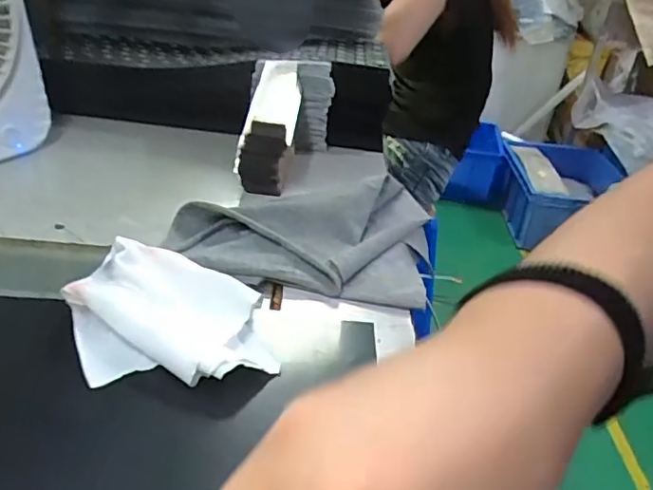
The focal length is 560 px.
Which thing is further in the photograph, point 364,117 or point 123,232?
point 364,117

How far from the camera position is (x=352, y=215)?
1.334 feet

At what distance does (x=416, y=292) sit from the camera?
1.175ft

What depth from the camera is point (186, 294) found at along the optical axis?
1.019 ft

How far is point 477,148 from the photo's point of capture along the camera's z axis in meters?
2.77

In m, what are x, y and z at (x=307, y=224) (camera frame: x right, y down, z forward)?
(-0.013, -0.014, 0.399)

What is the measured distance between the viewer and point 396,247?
0.41m

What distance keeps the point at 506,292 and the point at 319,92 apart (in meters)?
0.36

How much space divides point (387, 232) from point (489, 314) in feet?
0.69

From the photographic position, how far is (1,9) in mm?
436

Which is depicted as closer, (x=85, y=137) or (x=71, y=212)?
(x=71, y=212)

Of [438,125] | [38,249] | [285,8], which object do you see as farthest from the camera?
[438,125]

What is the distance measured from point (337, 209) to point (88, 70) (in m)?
0.31

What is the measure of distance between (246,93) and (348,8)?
0.772 feet

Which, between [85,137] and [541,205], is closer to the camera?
[85,137]

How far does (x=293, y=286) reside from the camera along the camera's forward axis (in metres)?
0.36

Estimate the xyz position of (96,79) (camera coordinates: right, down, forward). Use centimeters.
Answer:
(-22.5, -16.2, 55.3)

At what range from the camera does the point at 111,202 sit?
0.43m

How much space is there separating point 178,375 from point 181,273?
6.4 cm

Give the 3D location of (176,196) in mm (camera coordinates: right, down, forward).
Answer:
(-118, -38, 444)

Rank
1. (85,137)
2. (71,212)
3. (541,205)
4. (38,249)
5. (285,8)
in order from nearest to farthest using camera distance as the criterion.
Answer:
(38,249), (71,212), (85,137), (285,8), (541,205)

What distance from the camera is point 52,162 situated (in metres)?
0.49

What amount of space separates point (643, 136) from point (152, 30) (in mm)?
2503
